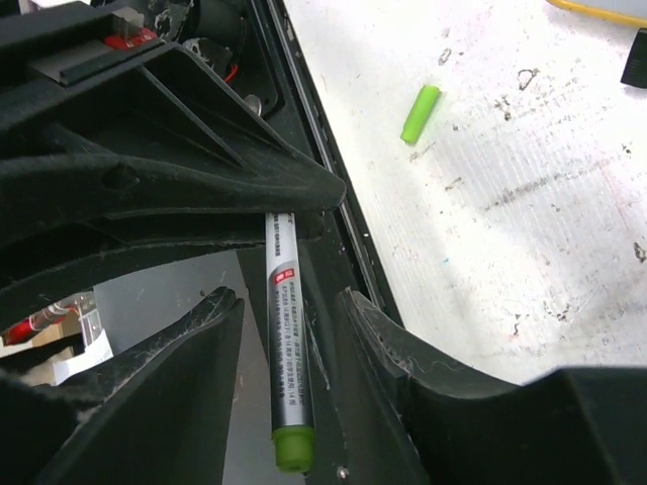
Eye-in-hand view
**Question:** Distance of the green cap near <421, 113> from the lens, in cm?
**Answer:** It's about 32.1 centimeters away.

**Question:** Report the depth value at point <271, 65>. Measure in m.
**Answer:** I'd say 0.411 meters.

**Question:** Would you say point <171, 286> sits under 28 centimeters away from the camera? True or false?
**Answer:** False.

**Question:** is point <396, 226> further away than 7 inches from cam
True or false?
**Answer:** True.

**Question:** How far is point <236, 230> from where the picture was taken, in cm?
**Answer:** About 14.9 centimeters from the camera.

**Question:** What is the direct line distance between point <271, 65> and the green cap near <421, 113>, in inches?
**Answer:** Roughly 6.6 inches in a straight line.

